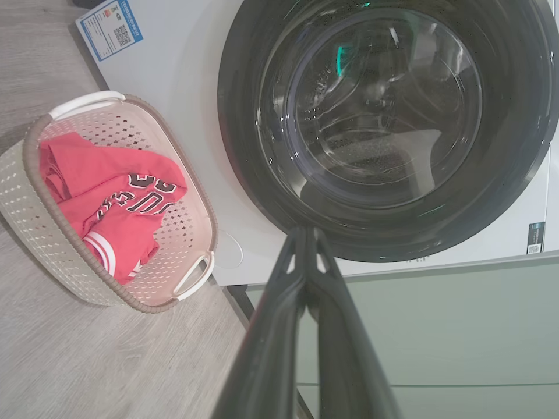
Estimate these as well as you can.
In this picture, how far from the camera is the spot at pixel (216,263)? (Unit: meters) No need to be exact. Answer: around 0.71 m
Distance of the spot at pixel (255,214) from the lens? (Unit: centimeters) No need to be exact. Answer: around 60 cm
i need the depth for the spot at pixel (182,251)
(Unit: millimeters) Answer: around 572 mm
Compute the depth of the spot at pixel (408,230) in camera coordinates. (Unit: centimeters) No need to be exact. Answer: around 49 cm
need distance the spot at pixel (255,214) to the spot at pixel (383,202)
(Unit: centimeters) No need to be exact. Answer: around 26 cm
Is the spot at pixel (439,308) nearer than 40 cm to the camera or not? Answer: no
